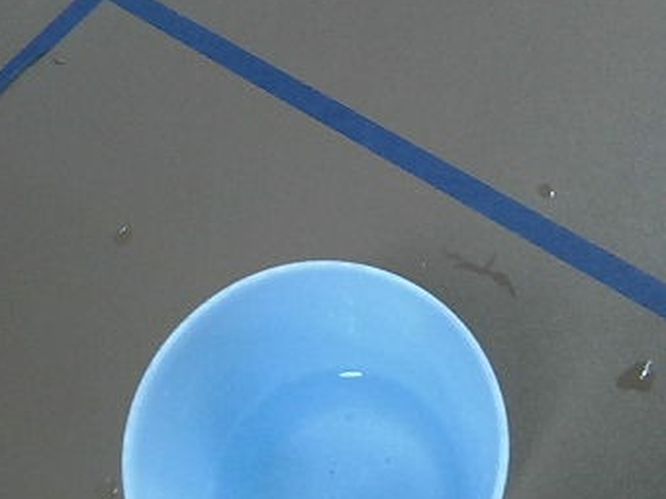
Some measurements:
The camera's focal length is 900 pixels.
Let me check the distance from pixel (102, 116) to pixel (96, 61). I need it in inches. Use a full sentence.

The distance separating pixel (102, 116) and pixel (96, 61) is roughly 1.0in.

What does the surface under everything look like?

It's a plain, dark grey-brown surface with a few wet-looking spots on it.

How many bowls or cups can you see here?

There is just one.

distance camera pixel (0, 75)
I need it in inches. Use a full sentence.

The camera is separated from pixel (0, 75) by 13.4in.

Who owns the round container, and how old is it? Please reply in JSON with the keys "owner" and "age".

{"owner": "can't tell from the photo", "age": "can't tell from the photo"}

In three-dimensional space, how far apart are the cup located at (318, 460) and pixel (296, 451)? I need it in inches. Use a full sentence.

In the real scene, the cup located at (318, 460) and pixel (296, 451) are separated by 0.3in, point to point.

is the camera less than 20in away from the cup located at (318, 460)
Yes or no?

Yes.

